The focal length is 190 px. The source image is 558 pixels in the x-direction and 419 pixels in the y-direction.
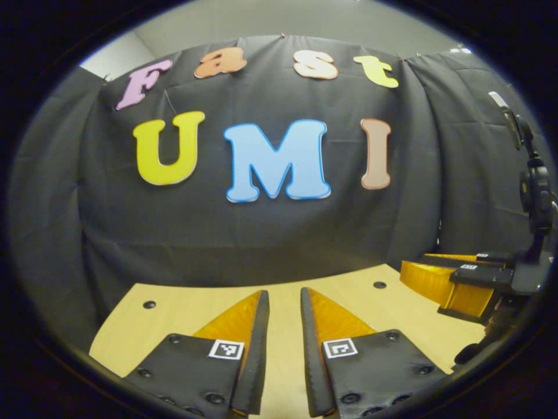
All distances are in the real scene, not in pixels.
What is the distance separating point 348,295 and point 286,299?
8.88 inches

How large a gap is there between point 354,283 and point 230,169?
67.3cm

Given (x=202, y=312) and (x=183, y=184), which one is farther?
(x=183, y=184)

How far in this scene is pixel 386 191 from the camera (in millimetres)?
664

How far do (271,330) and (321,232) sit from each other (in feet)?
1.414

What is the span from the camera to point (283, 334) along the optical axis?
16.02 inches

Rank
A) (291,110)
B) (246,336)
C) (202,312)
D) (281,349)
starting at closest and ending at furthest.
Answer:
(246,336)
(281,349)
(202,312)
(291,110)

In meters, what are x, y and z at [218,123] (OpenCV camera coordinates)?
(-0.213, -0.341, 0.553)

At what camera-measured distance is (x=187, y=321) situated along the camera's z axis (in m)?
0.426

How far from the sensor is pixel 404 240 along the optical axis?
726 mm

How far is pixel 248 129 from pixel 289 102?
0.641ft

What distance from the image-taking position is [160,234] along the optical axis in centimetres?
60.8

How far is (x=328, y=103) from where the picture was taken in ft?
1.909

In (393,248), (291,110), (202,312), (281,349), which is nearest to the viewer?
(281,349)

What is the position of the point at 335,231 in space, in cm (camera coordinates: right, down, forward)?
(21.7, 9.6, 68.6)

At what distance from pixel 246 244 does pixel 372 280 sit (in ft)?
1.736

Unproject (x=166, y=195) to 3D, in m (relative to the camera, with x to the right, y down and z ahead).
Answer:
(-0.413, -0.058, 0.586)

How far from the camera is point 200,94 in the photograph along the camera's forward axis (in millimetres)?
517

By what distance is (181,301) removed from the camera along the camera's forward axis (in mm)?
527

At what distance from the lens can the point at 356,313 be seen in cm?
45.9

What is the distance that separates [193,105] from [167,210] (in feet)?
1.484

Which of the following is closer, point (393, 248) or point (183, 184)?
point (183, 184)

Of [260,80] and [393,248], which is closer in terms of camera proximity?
[260,80]
